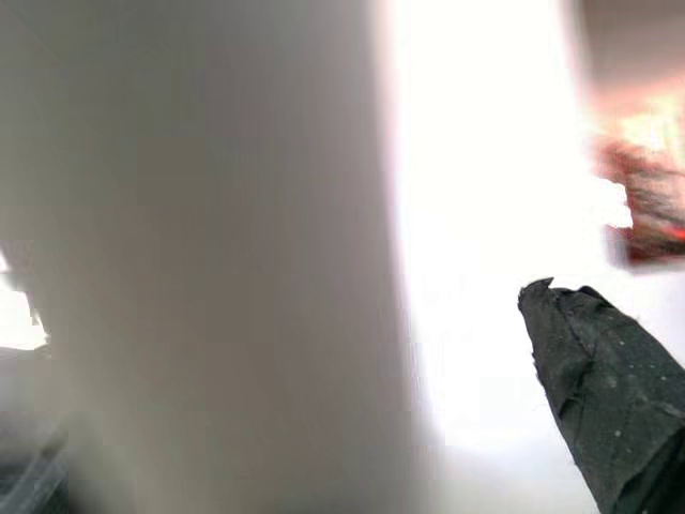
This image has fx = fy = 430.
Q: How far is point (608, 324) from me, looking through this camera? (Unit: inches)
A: about 3.1 in
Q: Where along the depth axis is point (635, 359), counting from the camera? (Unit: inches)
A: about 2.8 in
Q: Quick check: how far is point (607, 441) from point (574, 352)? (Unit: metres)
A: about 0.015 m
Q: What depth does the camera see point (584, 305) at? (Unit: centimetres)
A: about 8.4 cm
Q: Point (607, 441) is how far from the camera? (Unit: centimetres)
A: about 7.2 cm
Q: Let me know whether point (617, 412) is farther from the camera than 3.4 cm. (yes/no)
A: yes
